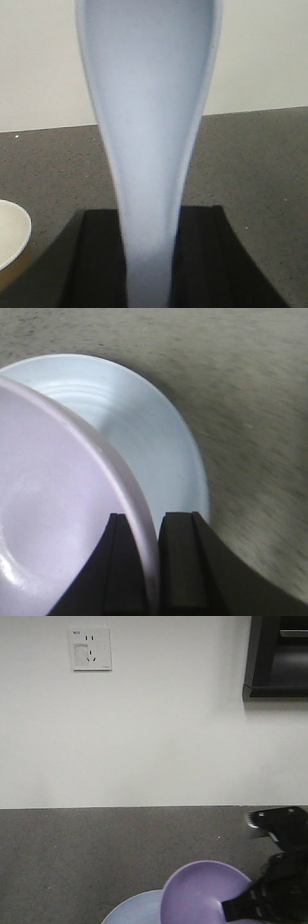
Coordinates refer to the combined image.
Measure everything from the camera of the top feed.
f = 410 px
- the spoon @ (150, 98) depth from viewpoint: 10cm
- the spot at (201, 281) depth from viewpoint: 8cm
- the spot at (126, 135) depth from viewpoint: 10cm
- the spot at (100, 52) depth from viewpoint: 10cm
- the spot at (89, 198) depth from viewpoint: 55cm
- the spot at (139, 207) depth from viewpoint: 10cm
